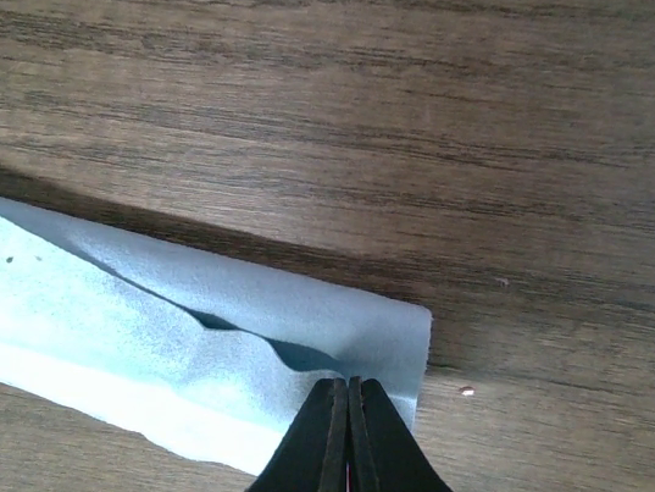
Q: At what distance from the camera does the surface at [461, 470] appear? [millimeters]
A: ~113 mm
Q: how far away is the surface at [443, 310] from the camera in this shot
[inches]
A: ~3.9 in
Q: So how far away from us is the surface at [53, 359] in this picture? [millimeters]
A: ~102 mm
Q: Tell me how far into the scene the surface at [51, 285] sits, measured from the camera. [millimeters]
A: ~97 mm
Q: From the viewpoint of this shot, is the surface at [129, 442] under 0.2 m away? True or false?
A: True
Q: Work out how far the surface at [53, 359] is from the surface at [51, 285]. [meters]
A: ~0.017 m
